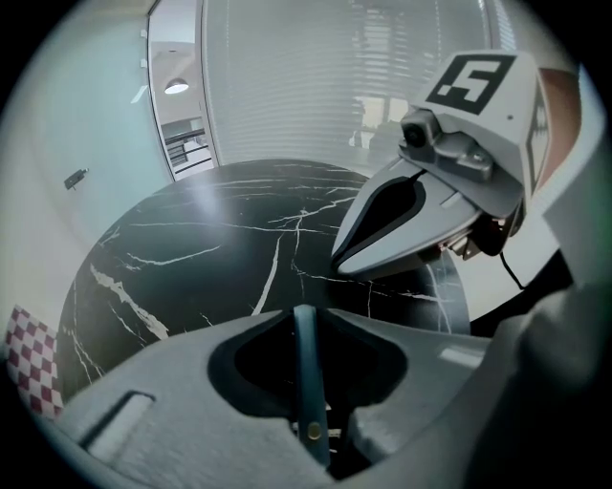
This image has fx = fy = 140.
How much farther off is the surface at x=305, y=154 than the surface at x=186, y=329?
The surface at x=305, y=154 sits deeper in the scene than the surface at x=186, y=329, by 41.1 centimetres.
Find the round black marble table. Give the pixel, then the depth in centimeters. It may not be in the frame, in which case answer "null".
x=191, y=238, 18.2 centimetres
So which is further, the surface at x=336, y=111 or the surface at x=280, y=254?
Between the surface at x=280, y=254 and the surface at x=336, y=111, the one that lies farther from the camera is the surface at x=336, y=111.
